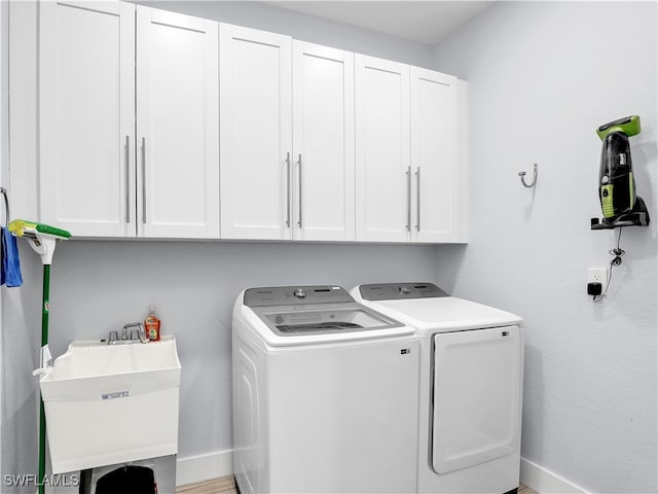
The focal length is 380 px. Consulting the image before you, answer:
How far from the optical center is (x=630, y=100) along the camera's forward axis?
5.35 feet

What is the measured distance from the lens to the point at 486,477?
187 centimetres

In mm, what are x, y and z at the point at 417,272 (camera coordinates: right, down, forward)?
(631, 179, 2721)

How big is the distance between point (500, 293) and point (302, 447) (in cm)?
145

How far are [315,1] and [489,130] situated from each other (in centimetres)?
129

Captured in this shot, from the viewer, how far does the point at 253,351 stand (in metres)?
1.66

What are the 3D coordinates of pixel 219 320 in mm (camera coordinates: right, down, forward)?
(-618, 415, 2164)

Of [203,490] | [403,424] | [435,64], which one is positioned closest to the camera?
[403,424]

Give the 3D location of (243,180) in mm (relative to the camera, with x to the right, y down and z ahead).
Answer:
(-422, -326, 1886)

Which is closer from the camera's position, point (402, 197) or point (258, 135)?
point (258, 135)

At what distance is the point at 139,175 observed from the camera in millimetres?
1702

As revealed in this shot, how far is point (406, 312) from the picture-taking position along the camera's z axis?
1975 millimetres

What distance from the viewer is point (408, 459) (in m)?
1.68

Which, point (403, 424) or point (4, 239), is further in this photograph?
point (403, 424)

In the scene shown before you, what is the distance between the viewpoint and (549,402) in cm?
199

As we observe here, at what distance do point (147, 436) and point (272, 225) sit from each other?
105 cm

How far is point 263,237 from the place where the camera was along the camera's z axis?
1927 mm

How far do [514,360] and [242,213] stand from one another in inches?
60.2

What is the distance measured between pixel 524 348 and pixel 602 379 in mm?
412

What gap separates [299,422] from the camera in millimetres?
1479

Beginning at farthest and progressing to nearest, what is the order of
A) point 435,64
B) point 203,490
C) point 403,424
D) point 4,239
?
point 435,64 → point 203,490 → point 403,424 → point 4,239

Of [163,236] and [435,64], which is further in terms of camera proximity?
[435,64]

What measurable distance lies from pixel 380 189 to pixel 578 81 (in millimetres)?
1072
